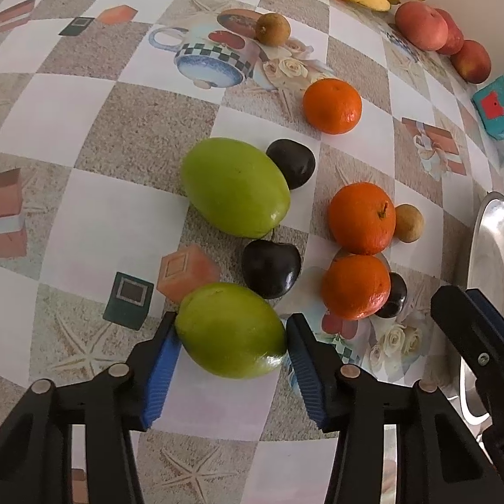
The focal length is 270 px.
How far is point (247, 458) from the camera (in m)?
0.123
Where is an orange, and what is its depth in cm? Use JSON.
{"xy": [331, 101], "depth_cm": 13.1}
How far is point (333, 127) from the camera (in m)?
0.141
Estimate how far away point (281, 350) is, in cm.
10.8
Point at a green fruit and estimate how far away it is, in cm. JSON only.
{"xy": [232, 183], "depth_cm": 10.5}
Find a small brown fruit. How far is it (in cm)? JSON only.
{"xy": [272, 25], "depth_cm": 13.8}
